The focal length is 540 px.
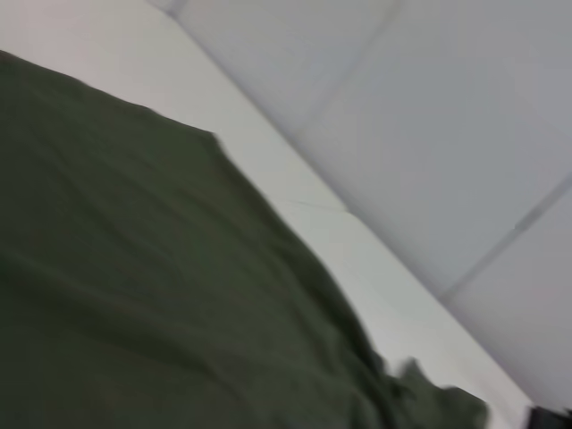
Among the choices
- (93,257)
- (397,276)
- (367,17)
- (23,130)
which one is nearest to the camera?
(93,257)

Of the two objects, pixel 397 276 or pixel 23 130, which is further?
pixel 397 276

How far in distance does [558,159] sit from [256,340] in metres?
0.617

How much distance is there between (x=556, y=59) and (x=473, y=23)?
14.1 centimetres

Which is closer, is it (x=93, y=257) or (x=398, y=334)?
(x=93, y=257)

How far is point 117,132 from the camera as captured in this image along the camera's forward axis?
53.6cm

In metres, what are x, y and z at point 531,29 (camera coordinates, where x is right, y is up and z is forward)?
(0.381, 0.288, 0.836)

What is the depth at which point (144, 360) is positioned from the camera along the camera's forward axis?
1.034 ft

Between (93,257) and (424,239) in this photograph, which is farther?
(424,239)

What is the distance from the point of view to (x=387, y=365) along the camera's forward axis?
0.548m

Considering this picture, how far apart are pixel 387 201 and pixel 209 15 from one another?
21.45 inches

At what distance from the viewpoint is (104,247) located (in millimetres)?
378

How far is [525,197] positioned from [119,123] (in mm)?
609

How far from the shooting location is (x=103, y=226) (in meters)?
0.395

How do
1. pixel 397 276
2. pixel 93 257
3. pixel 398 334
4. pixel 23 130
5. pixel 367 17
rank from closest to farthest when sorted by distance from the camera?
pixel 93 257 < pixel 23 130 < pixel 398 334 < pixel 397 276 < pixel 367 17

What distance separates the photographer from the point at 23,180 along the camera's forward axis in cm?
37.6

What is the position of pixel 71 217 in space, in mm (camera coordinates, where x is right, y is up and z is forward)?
(-144, 0, 380)

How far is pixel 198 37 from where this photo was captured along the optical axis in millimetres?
1142

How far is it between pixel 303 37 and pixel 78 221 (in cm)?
75.6

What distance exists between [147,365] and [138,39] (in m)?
0.666

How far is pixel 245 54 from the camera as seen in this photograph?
3.584ft

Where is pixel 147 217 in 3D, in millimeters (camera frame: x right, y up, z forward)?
(-109, 1, 449)

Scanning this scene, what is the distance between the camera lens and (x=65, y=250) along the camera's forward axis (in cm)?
34.7
